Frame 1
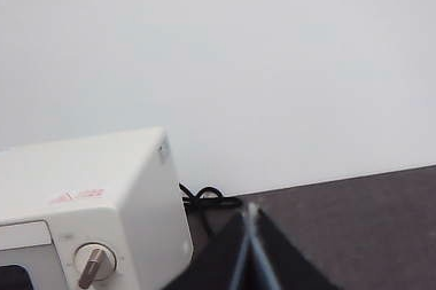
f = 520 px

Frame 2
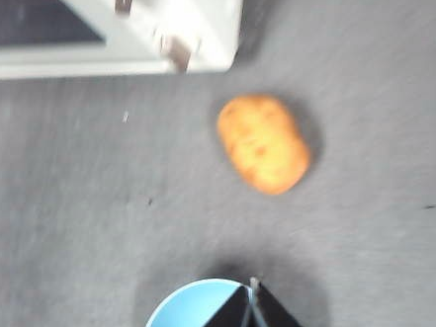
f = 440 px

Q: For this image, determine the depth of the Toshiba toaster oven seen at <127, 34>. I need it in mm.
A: 361
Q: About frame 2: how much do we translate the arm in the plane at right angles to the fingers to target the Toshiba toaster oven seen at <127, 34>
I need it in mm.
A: left 102, up 74
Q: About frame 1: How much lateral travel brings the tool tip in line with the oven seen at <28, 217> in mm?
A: left 192
